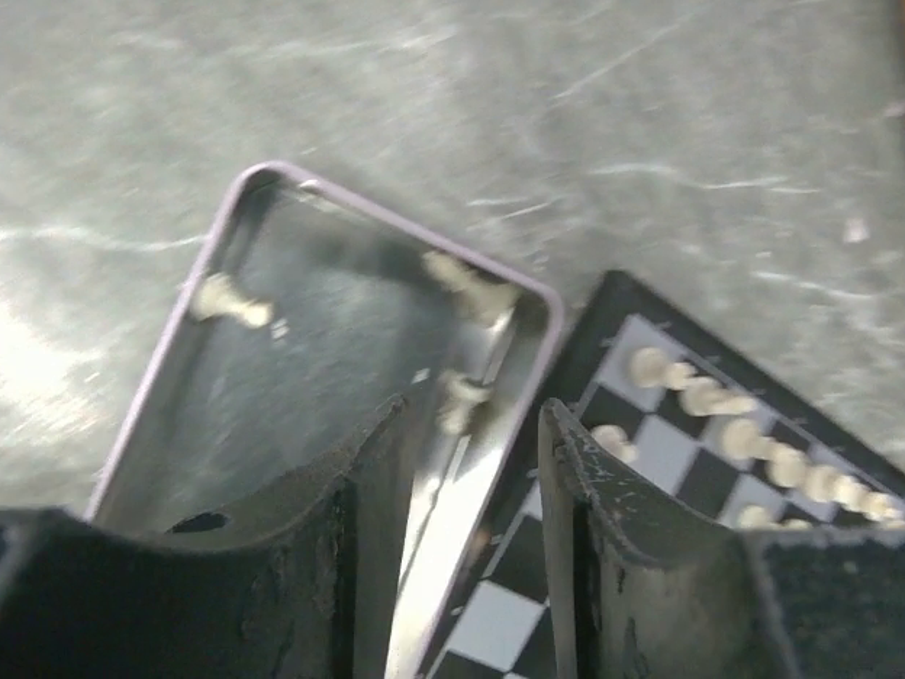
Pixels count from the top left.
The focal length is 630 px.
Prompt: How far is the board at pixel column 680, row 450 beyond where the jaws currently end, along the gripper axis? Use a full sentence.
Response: The remaining forward travel before the fingers are even with the board is 6.0 cm.

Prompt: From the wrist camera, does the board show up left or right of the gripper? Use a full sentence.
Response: To bring the tool in line with the board, nudge it right.

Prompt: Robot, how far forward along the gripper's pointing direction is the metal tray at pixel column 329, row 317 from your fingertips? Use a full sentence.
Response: The axial distance from the jaws to the metal tray is 7.8 cm.

